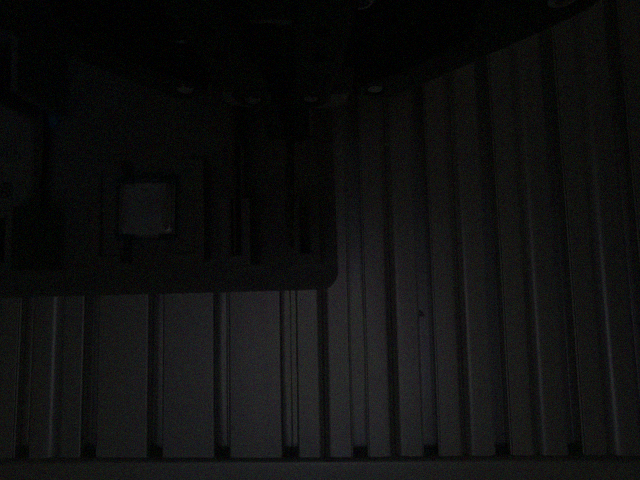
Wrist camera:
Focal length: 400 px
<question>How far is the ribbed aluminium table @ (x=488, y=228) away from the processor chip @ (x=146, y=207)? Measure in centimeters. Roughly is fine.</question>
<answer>20</answer>
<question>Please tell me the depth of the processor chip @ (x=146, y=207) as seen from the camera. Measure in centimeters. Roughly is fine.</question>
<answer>22</answer>
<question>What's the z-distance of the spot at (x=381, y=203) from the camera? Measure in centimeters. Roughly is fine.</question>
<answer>23</answer>
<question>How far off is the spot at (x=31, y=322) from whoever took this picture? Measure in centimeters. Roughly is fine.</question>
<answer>23</answer>
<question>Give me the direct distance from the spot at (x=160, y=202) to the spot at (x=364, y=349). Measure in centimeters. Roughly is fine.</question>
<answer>14</answer>
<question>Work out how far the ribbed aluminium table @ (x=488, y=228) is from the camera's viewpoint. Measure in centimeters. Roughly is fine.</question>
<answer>23</answer>
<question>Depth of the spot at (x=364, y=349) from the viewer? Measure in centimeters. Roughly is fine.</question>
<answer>23</answer>
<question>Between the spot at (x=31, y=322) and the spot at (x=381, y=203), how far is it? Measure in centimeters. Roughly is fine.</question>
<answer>22</answer>
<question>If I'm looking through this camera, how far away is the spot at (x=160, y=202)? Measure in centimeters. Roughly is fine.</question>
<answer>22</answer>
